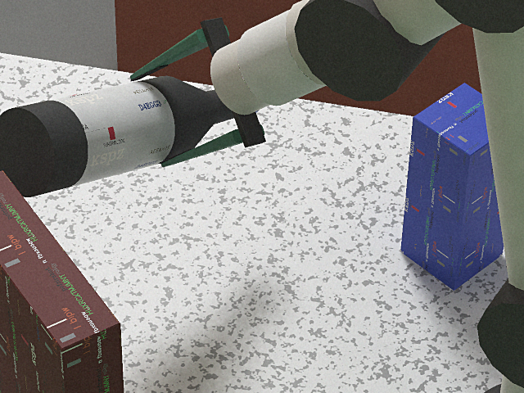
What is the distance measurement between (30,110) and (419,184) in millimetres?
408

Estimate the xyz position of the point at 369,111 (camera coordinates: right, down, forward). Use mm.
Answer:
(113, -89, 2125)

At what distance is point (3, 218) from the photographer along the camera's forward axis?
5.239 ft

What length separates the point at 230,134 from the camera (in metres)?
1.72

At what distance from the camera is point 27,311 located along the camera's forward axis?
154.2cm

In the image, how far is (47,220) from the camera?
2004mm

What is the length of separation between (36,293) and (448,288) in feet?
1.76

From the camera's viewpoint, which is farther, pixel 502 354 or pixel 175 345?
pixel 175 345

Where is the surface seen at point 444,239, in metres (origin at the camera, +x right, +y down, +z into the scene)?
(0.172, 0.040, 1.913)

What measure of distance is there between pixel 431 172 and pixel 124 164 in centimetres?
30.3

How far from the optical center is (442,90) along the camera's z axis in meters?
3.16

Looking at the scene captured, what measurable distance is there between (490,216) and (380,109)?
1.30 metres

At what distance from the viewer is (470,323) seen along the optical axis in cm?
191.6

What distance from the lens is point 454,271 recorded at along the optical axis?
1927mm

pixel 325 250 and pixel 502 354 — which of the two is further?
pixel 325 250

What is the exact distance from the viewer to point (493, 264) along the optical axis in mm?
1971

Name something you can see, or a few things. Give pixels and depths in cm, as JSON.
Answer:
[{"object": "box", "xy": [451, 191], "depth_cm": 186.7}]
